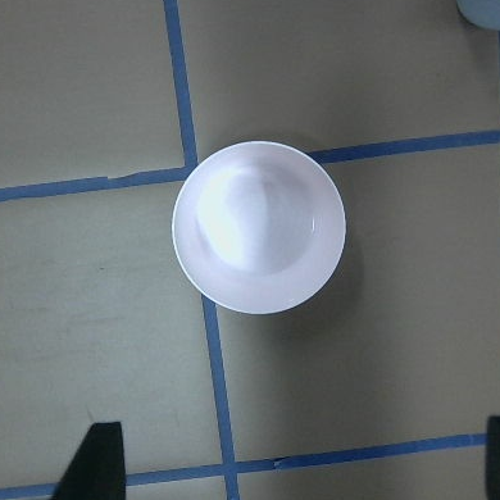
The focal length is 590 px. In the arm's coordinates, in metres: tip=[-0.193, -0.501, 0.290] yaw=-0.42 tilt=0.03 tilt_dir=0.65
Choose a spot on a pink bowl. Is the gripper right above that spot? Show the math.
Pink bowl: at (259, 226)
Going straight down, the gripper lands at: (269, 259)
Error right in the image: about -0.007 m
Error up in the image: about 0.026 m
Image right, in the arm's axes = (cos(yaw), sin(yaw)) = (cos(-0.42), sin(-0.42)) = (0.913, -0.408)
Image up, in the arm's axes = (-sin(yaw), cos(yaw)) = (0.408, 0.913)
Move = error right * image right + error up * image up = -0.007 * (0.913, -0.408) + 0.026 * (0.408, 0.913) = (0.004, 0.027) m
New position = tip + move = (-0.193, -0.501) + (0.004, 0.027) = (-0.189, -0.474) m
Length of the move = sqrt(0.004^2 + 0.027^2) = 0.027 m
Lined up (within 0.02 m)? 0.027 >= 0.02, so no
